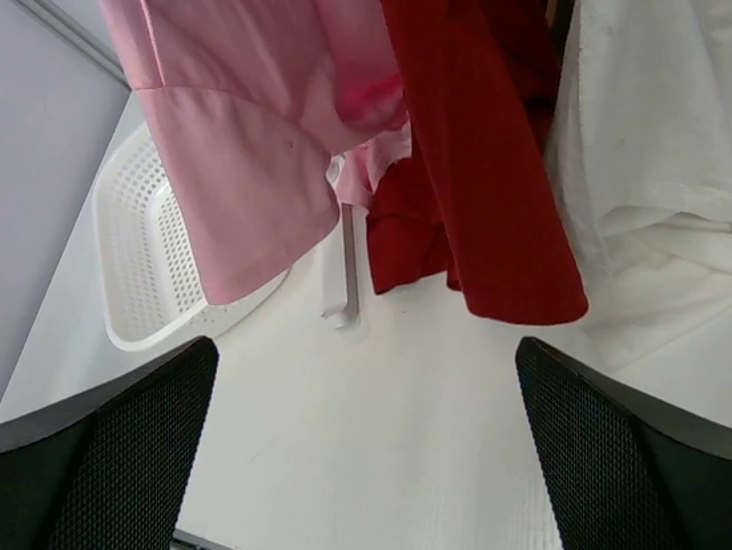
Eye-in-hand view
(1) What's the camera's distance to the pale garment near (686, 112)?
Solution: Maybe 22.1 cm.
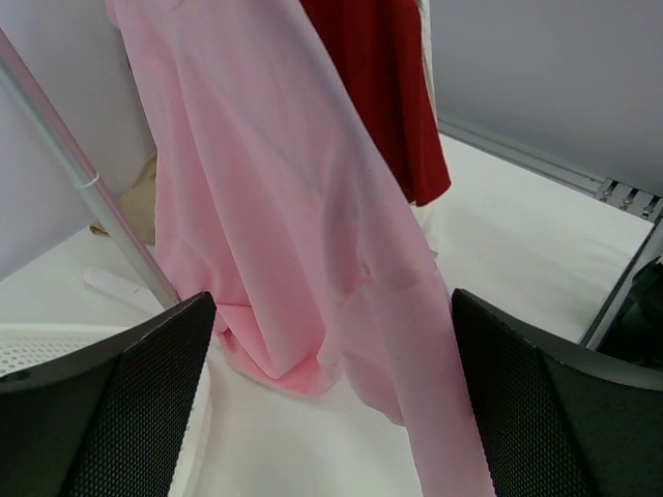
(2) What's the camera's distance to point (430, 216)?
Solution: Maybe 61.0 cm.
